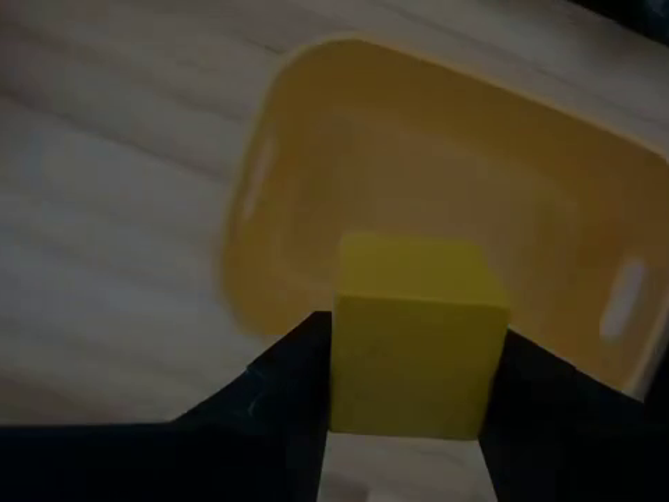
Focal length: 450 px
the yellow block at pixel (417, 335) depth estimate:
3.1 inches.
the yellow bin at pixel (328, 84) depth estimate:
6.7 inches.
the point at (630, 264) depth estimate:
6.8 inches.
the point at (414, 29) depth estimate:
7.8 inches.
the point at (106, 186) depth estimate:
8.0 inches.
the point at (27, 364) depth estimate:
8.3 inches.
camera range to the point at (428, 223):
8.1 inches.
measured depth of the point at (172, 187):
8.0 inches.
